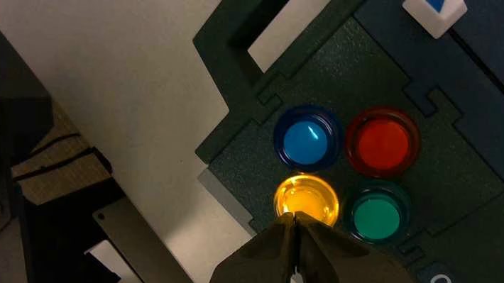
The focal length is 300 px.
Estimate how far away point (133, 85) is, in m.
0.260
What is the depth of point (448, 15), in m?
0.107
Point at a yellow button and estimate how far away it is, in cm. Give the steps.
Position in the image: (307, 198)
Edges: (275, 191), (339, 203)
Span in the image = √((339 - 275)² + (203 - 191)²) = 65 px
Actual span ≈ 3.2 cm
Depth = focal length · actual span / span in the image = 300 · 3.2 / 65 = 14.8 cm
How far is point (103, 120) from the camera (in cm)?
27.8
